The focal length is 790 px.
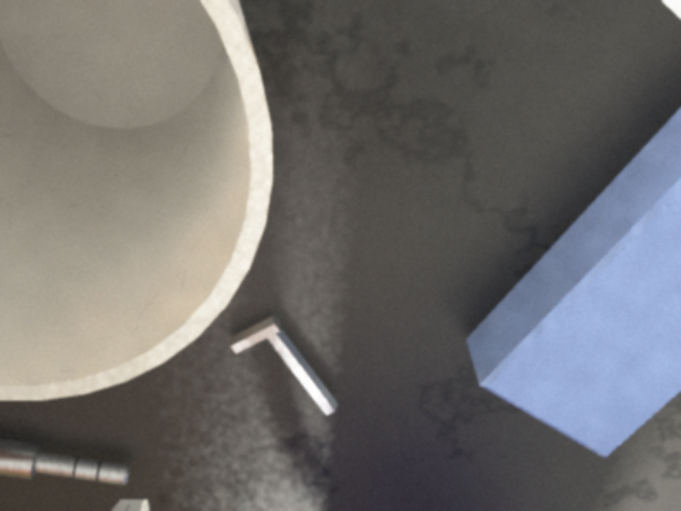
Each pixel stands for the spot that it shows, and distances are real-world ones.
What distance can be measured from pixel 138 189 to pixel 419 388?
0.378ft

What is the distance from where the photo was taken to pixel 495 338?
0.222 m

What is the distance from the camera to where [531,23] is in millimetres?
194

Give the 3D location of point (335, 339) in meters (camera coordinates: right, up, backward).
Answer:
(-0.002, -0.025, -0.237)

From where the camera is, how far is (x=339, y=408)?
0.249m

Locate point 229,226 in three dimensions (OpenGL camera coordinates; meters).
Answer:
(-0.018, 0.005, -0.125)

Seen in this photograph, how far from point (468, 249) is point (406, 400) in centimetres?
5.6

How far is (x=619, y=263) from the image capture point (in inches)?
7.80

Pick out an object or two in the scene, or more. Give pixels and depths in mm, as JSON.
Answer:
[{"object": "plug", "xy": [12, 457], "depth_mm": 244}, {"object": "hex key", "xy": [288, 356], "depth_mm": 234}, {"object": "block", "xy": [637, 280], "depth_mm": 201}, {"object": "cup", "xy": [47, 188], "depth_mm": 173}]

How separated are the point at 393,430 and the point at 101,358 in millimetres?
143

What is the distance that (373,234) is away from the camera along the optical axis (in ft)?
0.723

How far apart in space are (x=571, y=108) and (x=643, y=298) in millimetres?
52

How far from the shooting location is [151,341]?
126 millimetres

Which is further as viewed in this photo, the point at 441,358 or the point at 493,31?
the point at 441,358

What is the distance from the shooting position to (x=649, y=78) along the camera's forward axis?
0.661 feet

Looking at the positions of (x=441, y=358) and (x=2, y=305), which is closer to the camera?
(x=2, y=305)

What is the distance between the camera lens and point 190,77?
0.635 feet

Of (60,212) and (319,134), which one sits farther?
(319,134)
